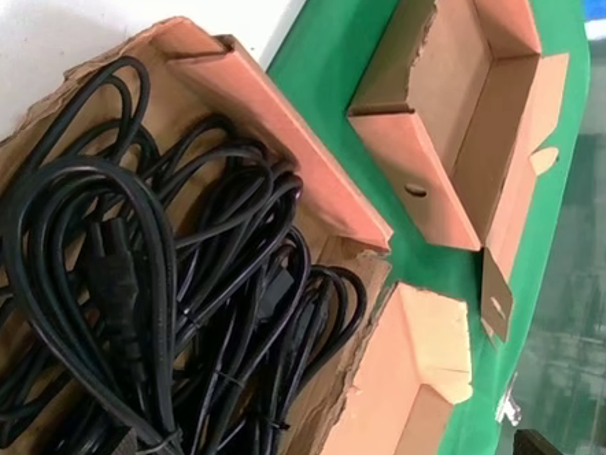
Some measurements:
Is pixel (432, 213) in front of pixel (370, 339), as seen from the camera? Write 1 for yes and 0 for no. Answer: 0
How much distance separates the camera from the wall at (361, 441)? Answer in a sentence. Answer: The wall at (361, 441) sits 41.2 cm from the camera.
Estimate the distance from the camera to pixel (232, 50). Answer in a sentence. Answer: The image puts pixel (232, 50) at a depth of 23.1 cm.
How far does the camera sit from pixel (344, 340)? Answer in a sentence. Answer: The range from the camera to pixel (344, 340) is 32.6 cm.
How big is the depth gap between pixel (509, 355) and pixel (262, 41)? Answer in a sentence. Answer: The additional distance from the camera to pixel (509, 355), beyond pixel (262, 41), is 34.7 cm.
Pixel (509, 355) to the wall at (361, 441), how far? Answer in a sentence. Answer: In the real scene, pixel (509, 355) and the wall at (361, 441) are separated by 34.1 cm, point to point.
